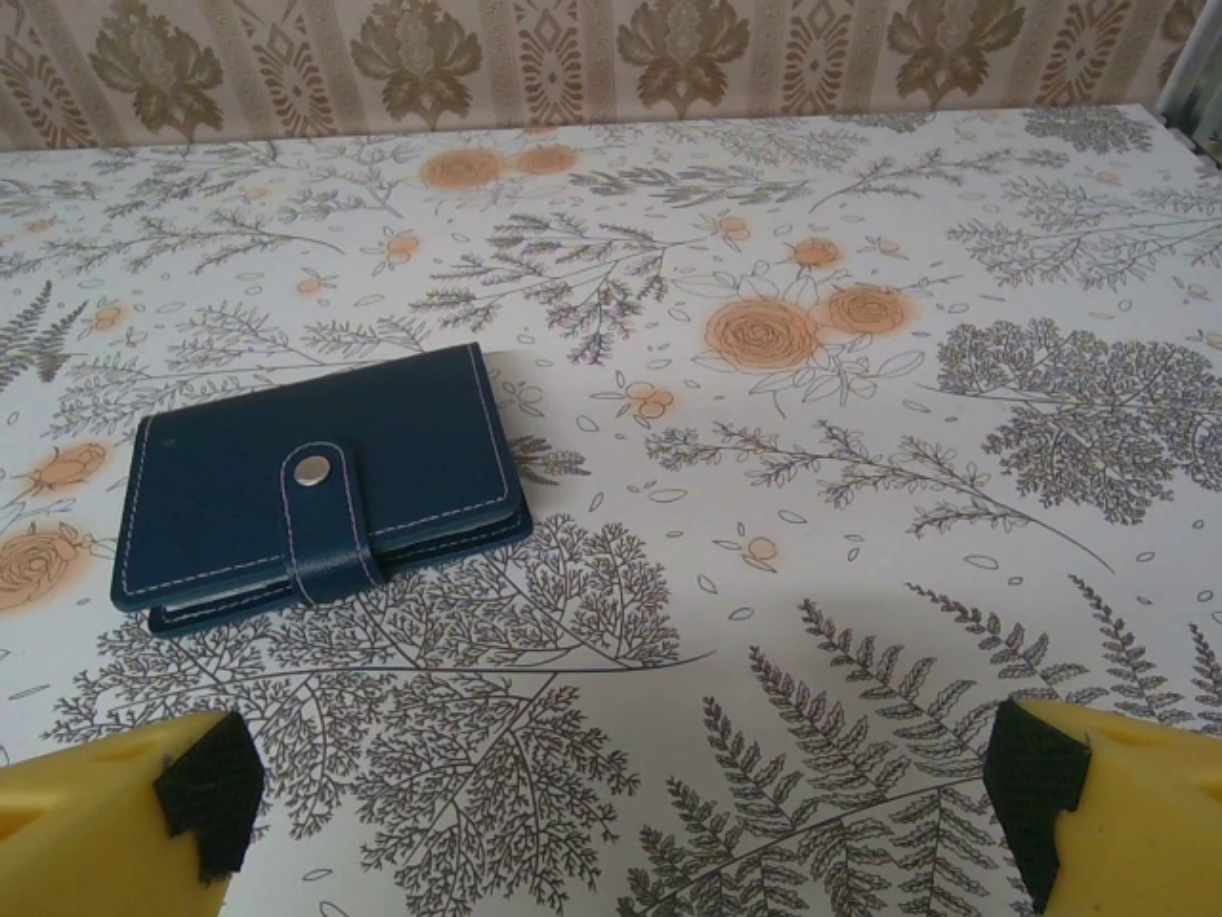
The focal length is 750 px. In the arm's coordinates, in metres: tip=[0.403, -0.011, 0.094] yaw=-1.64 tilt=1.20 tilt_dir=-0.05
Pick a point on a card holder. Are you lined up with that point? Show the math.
Card holder: pixel (291, 495)
Going straight down, the gripper lands at: (642, 900)
Error right in the picture ≈ -0.090 m
Error up in the picture ≈ 0.091 m
Picture right, in the arm's axes = (cos(yaw), sin(yaw)) = (cos(-1.64), sin(-1.64)) = (-0.069, -0.998)
Picture up, in the arm's axes = (-sin(yaw), cos(yaw)) = (0.998, -0.069)
Move = error right × picture right + error up × picture up = -0.090 × (-0.069, -0.998) + 0.091 × (0.998, -0.069) = (0.097, 0.084) m
Goal = tip + move = (0.403, -0.011) + (0.097, 0.084) = (0.500, 0.073) m
Distance to move = √(0.097² + 0.084²) = 0.128 m
Lined up (within 0.02 m)? 0.128 ≥ 0.02, so no
